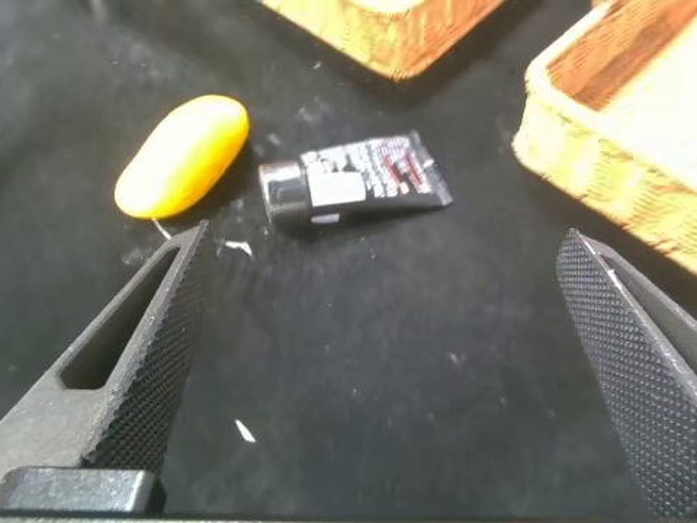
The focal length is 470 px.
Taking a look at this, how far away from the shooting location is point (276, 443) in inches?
11.23

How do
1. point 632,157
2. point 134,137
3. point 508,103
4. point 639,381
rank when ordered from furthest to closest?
point 134,137
point 508,103
point 632,157
point 639,381

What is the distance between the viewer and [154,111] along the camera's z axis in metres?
0.445

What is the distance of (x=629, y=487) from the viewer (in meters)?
0.243

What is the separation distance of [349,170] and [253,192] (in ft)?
0.297

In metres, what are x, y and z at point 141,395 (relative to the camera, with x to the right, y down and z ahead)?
(-0.037, 0.024, 0.084)

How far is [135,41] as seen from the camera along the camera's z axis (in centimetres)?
50.4

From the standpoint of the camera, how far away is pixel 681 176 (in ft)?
0.812

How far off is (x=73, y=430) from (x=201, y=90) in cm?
43.2

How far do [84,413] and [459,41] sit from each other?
16.96 inches

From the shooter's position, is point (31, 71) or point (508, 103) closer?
point (508, 103)

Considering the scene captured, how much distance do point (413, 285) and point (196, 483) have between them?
0.182 meters

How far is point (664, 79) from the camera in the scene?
0.354 meters

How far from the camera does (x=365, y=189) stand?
329mm

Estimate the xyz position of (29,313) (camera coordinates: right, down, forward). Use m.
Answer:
(-0.245, 0.040, 0.361)

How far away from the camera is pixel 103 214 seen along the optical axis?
15.51 inches

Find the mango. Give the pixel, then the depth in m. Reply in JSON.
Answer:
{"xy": [180, 153], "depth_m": 0.353}

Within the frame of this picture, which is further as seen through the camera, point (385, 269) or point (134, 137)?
point (134, 137)
